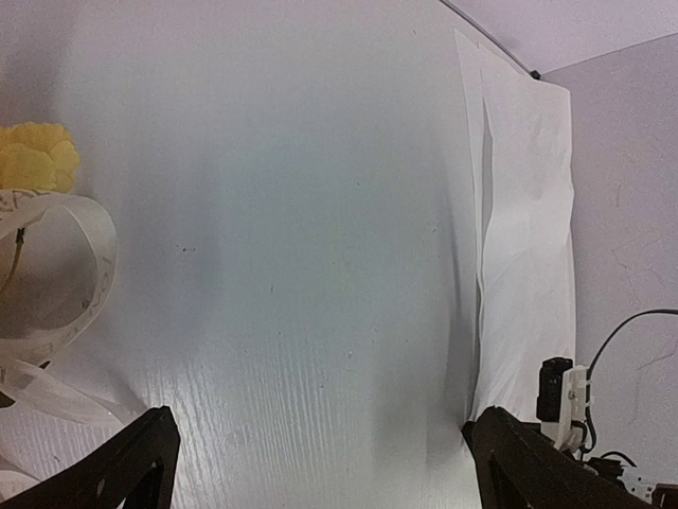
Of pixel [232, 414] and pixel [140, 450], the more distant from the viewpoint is pixel [232, 414].
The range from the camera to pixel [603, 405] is 0.557 m.
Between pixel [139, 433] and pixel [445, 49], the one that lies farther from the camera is pixel [445, 49].
